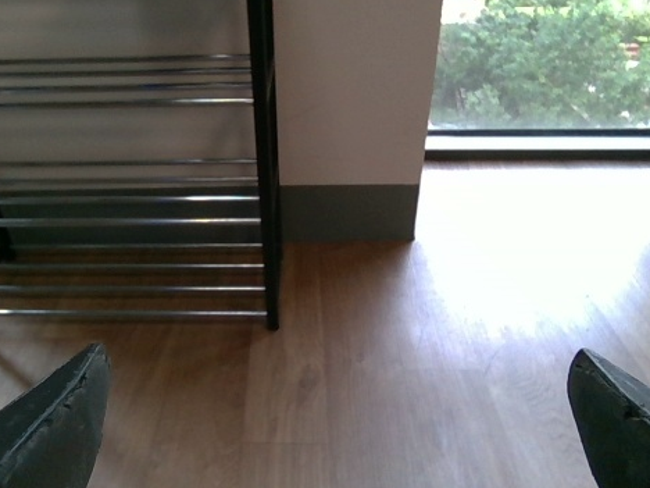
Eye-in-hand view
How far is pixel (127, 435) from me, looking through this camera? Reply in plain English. Somewhere near 673 millimetres.
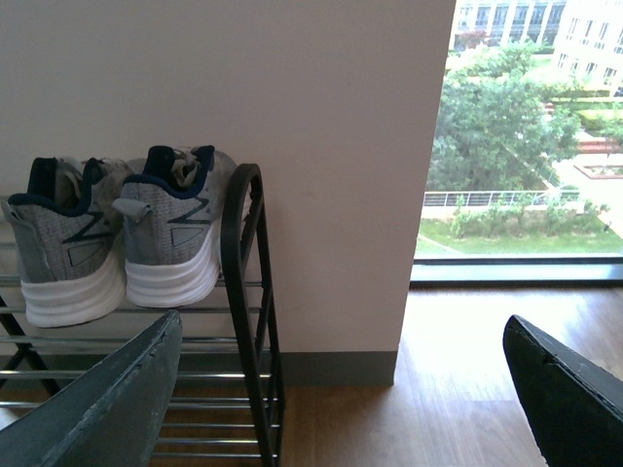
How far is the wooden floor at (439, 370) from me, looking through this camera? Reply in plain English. Somewhere near 880 millimetres.
